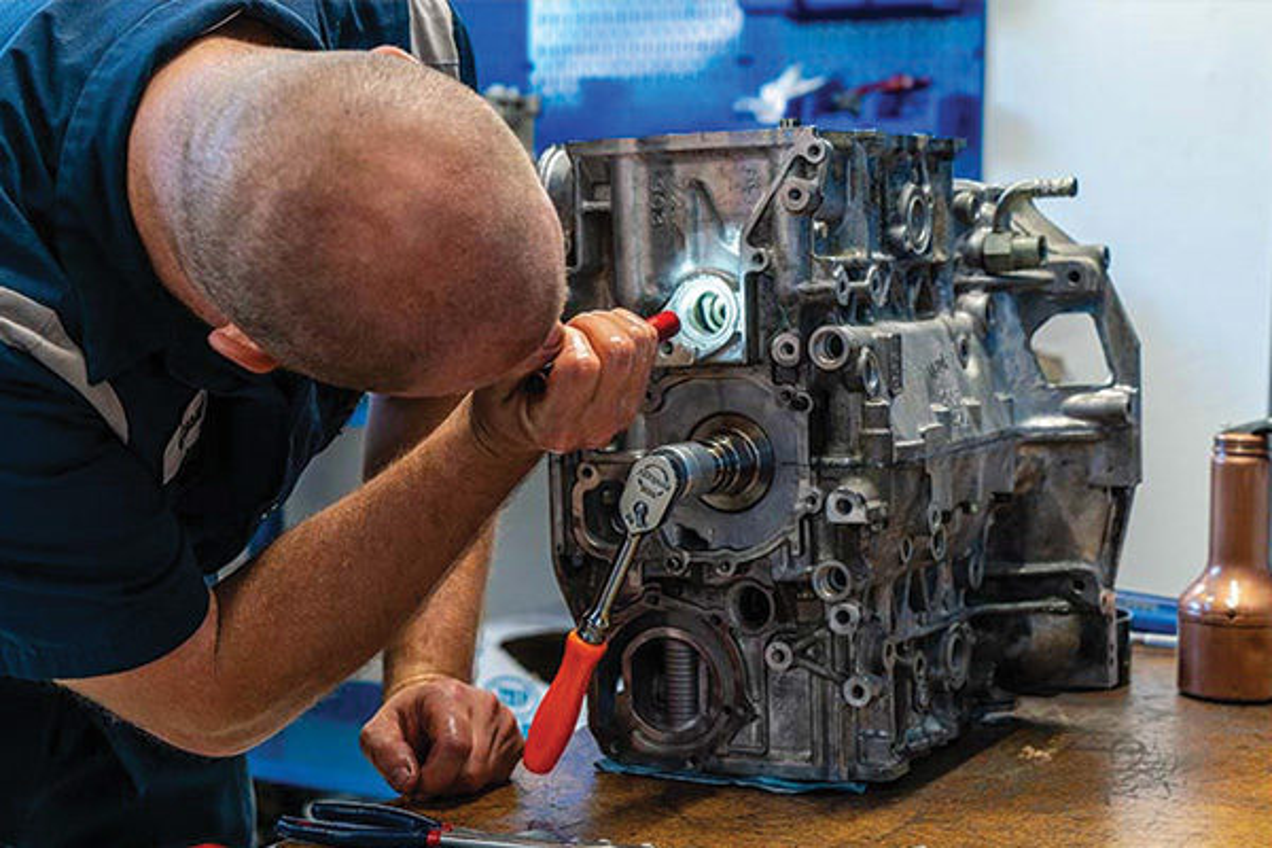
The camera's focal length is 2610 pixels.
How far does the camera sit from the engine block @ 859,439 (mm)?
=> 1513 mm
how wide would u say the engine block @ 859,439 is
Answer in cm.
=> 39.0 cm
